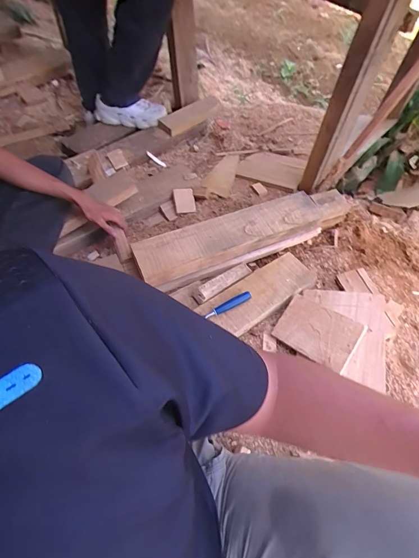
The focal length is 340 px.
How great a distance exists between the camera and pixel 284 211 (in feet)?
3.33

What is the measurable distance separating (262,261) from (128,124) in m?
0.85

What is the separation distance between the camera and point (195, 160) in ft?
4.54

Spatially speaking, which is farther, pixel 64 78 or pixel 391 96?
pixel 64 78

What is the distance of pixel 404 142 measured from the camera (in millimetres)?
1338

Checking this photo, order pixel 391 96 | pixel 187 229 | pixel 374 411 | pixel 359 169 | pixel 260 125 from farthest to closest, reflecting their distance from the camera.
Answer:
pixel 260 125 > pixel 359 169 > pixel 391 96 > pixel 187 229 > pixel 374 411

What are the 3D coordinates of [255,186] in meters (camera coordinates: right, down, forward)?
(0.171, -0.342, 1.234)

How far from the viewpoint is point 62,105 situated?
5.207 feet

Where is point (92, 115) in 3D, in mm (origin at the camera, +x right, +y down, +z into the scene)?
(-496, -694, 1426)

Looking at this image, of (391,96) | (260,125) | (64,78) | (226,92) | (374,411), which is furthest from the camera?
(226,92)

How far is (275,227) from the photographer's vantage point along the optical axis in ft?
3.22

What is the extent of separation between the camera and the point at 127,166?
125.4cm

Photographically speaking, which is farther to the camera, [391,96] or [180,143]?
[180,143]

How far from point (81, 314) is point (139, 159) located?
4.148 feet

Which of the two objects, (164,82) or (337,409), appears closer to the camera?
(337,409)

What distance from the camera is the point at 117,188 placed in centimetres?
107.6

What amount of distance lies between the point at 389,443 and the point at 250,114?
163.3 cm

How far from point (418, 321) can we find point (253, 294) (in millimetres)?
486

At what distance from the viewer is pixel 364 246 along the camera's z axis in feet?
3.54

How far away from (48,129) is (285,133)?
1.05 meters

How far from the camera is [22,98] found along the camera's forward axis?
1.66m

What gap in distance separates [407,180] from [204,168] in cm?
85.3

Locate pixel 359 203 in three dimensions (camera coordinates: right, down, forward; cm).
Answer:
(59.1, -29.7, 131.8)
